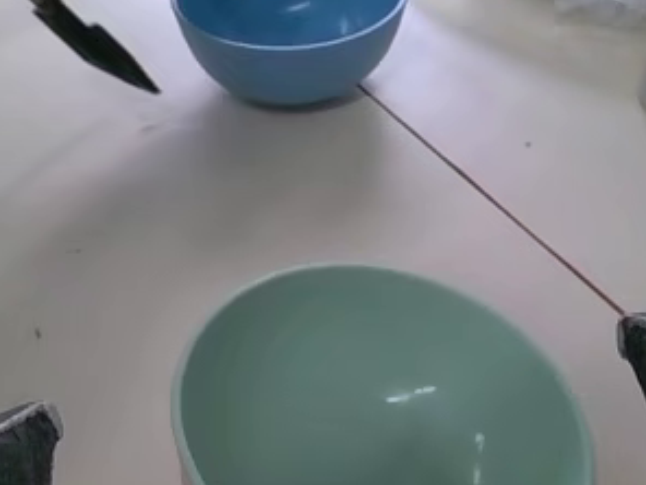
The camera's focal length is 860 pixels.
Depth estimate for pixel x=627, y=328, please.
~10.3 cm
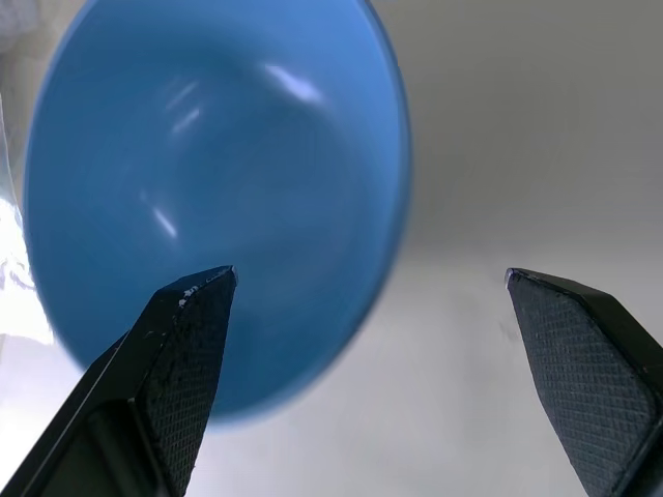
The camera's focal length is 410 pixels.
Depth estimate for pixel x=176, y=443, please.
~6.7 cm
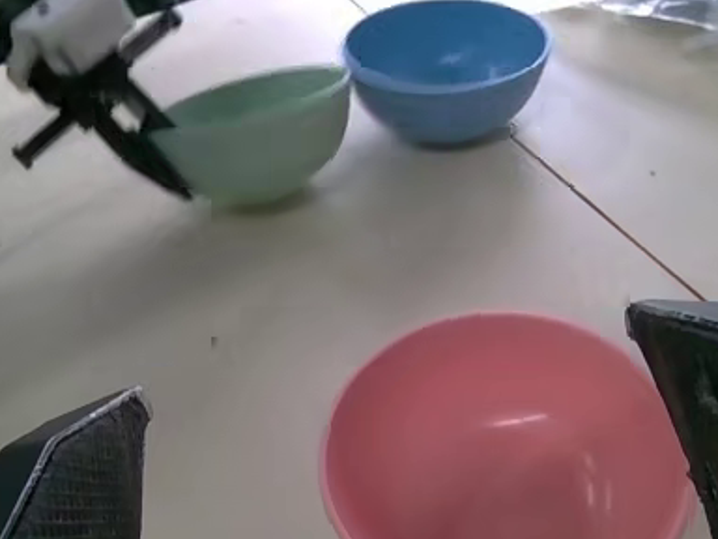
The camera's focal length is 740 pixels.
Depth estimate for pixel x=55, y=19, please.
~36.4 cm
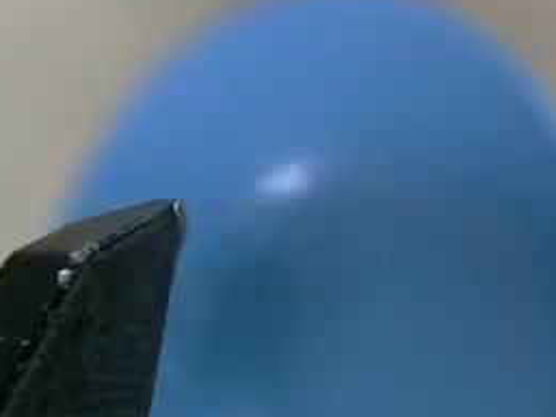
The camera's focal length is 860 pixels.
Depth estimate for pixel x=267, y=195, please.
~20.5 cm
